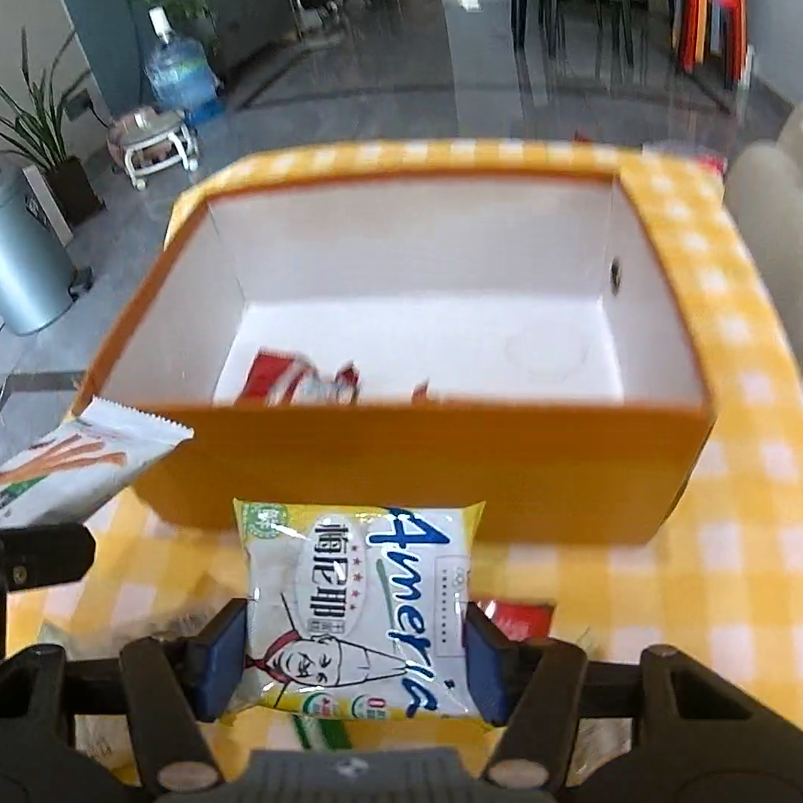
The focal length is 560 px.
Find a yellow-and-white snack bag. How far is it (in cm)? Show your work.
Pixel: (364, 614)
Endpoints: (249, 609), (465, 610)
Size in the image = sqrt((465 - 249)^2 + (610 - 609)^2) = 216 px
Real size: about 5.2 cm
Depth = focal length * real size / size in the image = 560 * 5.2 / 216 = 13.5 cm
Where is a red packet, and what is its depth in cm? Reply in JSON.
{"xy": [521, 621], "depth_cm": 25.5}
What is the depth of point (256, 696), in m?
0.125
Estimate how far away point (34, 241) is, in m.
1.102
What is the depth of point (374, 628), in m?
0.129
